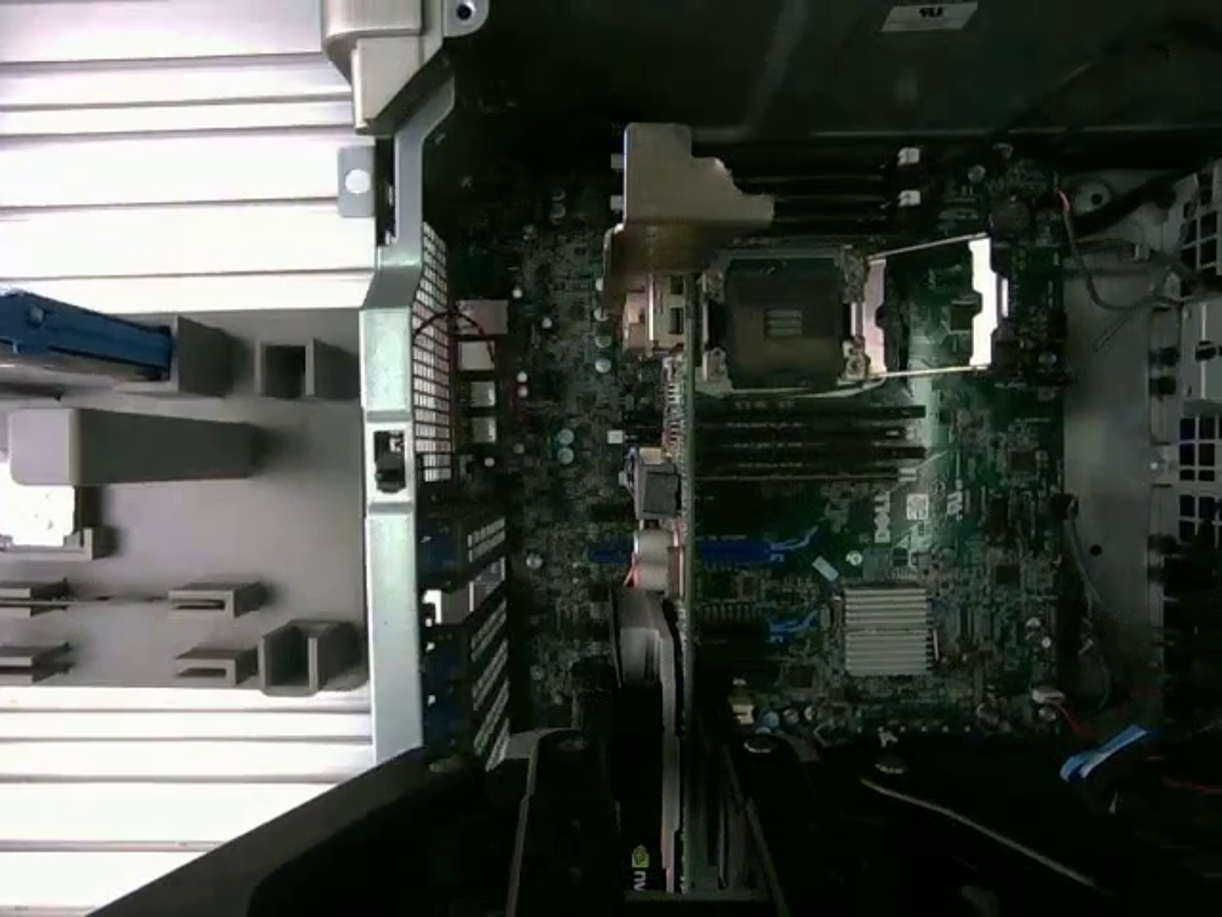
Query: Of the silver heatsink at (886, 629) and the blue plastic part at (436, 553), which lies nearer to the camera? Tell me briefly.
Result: Looks like the blue plastic part.
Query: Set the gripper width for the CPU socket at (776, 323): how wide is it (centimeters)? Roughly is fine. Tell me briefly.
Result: About 7 centimetres across.
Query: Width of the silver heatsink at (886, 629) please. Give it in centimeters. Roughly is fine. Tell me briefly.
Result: Just about 4 centimetres.
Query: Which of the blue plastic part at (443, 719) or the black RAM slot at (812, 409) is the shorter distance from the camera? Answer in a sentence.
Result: The blue plastic part is closer to the camera.
